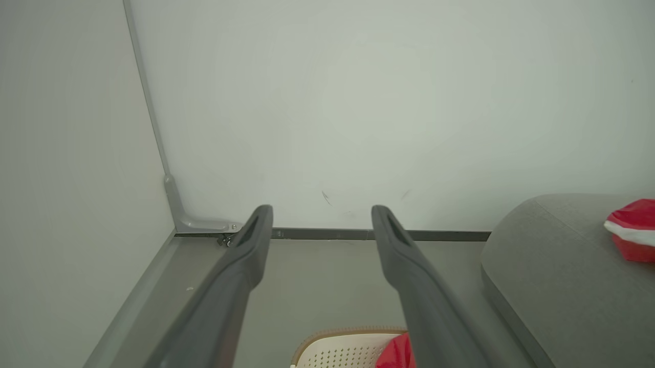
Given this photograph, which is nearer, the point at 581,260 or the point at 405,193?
the point at 581,260

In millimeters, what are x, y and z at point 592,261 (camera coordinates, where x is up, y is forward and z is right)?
(-123, 422, 483)

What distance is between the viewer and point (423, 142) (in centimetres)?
76.7

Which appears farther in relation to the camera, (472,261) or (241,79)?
(472,261)

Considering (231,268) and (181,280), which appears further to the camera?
(181,280)

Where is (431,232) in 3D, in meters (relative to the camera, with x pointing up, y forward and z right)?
(-0.144, 0.937, 0.397)

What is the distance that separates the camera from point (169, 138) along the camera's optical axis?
0.725 meters

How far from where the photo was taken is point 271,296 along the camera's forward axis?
0.699 metres

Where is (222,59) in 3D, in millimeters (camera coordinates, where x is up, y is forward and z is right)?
(357, 639, -277)

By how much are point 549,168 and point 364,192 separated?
645 millimetres

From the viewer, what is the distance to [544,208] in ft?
1.792

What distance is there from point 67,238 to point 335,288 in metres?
0.619

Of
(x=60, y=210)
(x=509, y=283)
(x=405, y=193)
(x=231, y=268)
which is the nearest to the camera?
(x=231, y=268)

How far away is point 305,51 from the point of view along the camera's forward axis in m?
0.640

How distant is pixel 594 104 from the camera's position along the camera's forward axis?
710 mm

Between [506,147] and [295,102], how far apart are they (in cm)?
68.3

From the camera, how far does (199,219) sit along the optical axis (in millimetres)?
857

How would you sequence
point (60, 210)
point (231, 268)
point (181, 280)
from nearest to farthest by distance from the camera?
point (231, 268), point (60, 210), point (181, 280)

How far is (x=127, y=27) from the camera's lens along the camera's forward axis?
22.25 inches

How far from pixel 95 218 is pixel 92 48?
1.133 feet

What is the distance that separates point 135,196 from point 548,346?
3.250 ft

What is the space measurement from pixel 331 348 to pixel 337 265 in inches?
13.99

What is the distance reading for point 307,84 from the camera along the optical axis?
0.677 meters
